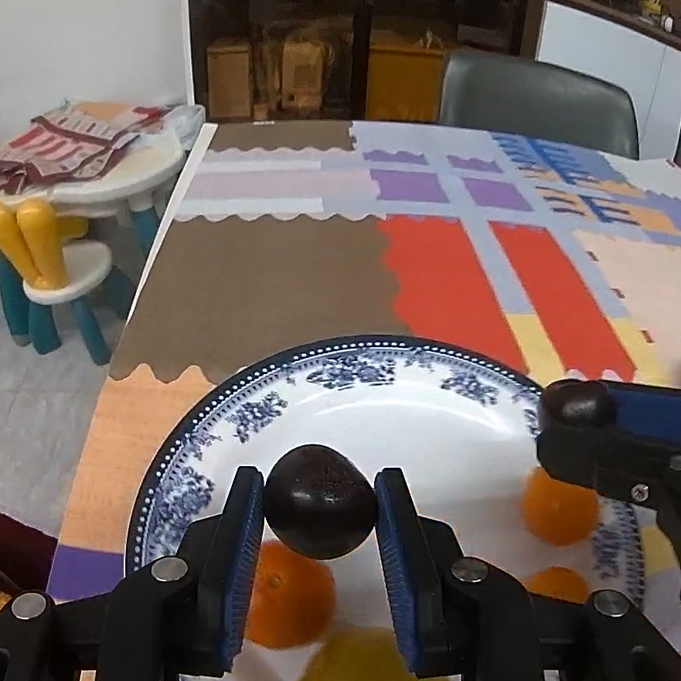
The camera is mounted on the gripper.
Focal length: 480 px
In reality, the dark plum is 1 inch wide.
